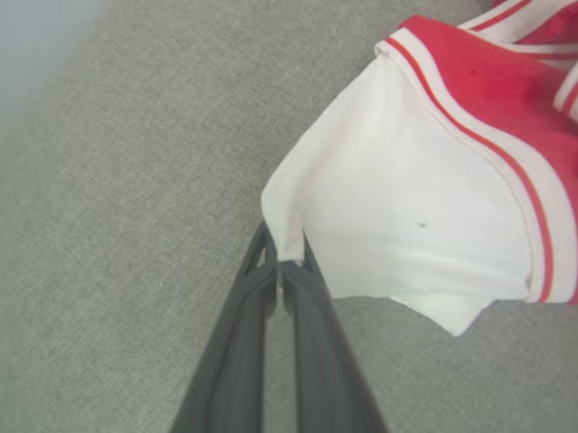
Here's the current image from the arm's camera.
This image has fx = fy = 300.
**Compare the depth of pixel (409, 154) and pixel (108, 158). Which is farther?**
pixel (108, 158)

**Depth-wise, pixel (75, 49) or pixel (238, 101): which comes first?**
pixel (238, 101)

**How much distance separates the camera from pixel (221, 155)? Give it in centimetres.**
17.2 centimetres

**How far back from the lens is pixel (556, 54)? Give it in centimetres.**
14.6 centimetres

**Please tell me the depth of pixel (468, 392) as seen from the camera. Give it in centimetres.**
14.8 centimetres

**how far is it pixel (221, 155) to pixel (468, 392)
Give it in centimetres.**
18.3 centimetres

**how far is pixel (409, 154) from pixel (556, 54) in real life
Give it in centimetres.**
10.9 centimetres

